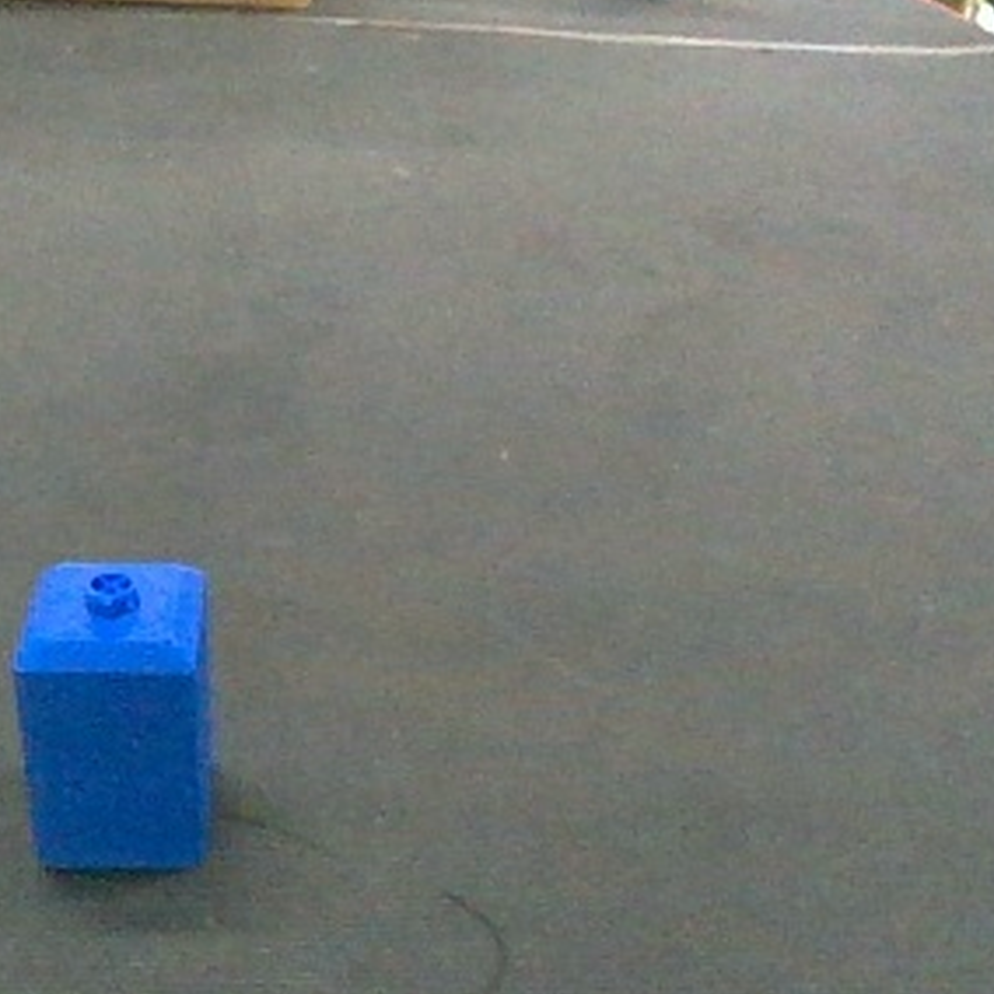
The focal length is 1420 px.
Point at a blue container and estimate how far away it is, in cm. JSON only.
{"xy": [110, 659], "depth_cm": 35.2}
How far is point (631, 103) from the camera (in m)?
1.17
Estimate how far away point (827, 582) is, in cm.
53.4
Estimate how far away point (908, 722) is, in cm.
45.8
